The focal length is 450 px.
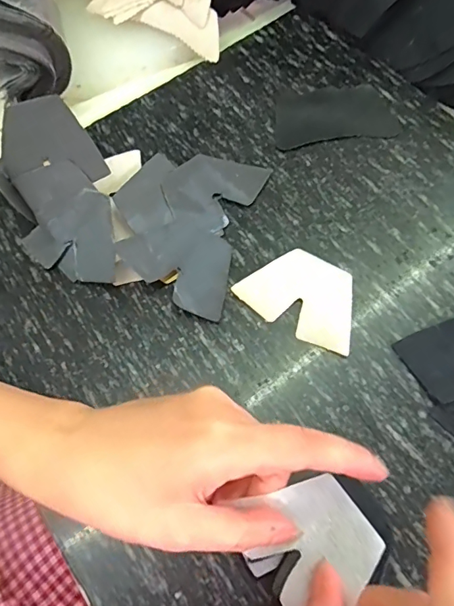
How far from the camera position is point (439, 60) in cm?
35.4

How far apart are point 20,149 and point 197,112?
0.468 ft

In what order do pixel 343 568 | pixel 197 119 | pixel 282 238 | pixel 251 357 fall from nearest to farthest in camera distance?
pixel 343 568 < pixel 251 357 < pixel 282 238 < pixel 197 119

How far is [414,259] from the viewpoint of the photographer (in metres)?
0.308

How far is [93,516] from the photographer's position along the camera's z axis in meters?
0.188

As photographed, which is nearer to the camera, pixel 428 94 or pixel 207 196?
pixel 207 196

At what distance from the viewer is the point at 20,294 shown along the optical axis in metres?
0.310

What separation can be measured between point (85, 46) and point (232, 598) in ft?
1.446

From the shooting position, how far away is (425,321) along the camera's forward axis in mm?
290

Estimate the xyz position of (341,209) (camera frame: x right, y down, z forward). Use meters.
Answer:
(0.083, -0.068, 0.325)

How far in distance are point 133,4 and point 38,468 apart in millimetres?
393

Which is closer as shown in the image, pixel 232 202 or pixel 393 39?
pixel 232 202

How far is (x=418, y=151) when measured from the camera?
1.125ft

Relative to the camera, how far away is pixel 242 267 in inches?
12.21

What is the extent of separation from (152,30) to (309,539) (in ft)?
1.353

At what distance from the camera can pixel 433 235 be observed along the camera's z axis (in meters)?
0.315

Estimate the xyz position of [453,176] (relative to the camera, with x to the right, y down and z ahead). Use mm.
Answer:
(168, -94, 332)

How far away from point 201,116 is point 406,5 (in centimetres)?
18.8

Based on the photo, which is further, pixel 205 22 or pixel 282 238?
pixel 205 22

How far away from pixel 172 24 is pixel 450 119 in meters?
0.249

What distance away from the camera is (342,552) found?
212mm

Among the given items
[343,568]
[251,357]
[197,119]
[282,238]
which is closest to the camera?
[343,568]

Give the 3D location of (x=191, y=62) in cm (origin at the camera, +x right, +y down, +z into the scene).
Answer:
(-3.2, -21.6, 40.3)
